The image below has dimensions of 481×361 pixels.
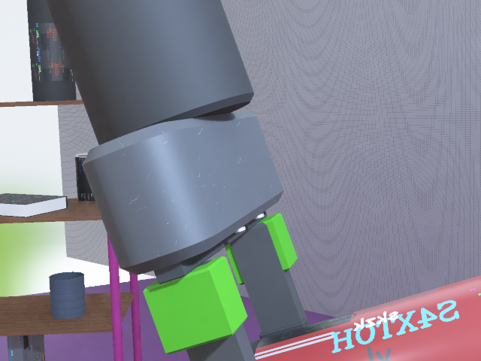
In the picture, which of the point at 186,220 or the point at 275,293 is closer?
the point at 186,220

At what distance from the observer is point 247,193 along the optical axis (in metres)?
0.337

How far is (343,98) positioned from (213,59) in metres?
3.587

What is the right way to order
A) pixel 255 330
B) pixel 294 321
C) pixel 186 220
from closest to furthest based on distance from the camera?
pixel 186 220, pixel 294 321, pixel 255 330

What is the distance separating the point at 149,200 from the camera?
0.275 meters

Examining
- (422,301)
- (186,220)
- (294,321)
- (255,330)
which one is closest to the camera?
(186,220)

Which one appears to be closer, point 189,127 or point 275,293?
point 189,127

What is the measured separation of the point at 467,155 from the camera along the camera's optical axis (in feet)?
11.202

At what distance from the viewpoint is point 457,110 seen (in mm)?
3424

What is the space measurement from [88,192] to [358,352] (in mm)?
1488

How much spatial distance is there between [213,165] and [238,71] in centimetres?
4.7

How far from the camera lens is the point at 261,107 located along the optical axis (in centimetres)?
423.7

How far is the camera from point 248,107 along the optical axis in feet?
14.134

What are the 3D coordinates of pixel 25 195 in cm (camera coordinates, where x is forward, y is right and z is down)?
(172.9, -47.7, 3.3)

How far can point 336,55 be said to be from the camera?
12.634ft

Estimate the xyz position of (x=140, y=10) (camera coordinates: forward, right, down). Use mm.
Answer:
(309, -40, -68)

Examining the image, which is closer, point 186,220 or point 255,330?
point 186,220

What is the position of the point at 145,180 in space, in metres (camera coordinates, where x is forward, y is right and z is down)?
(0.275, -0.034, 0.000)

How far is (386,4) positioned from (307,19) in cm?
47.5

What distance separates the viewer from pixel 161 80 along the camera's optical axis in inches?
12.20

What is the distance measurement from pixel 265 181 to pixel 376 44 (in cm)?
343.1

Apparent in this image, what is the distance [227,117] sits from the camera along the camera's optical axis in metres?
0.353

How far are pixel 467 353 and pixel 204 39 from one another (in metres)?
0.161
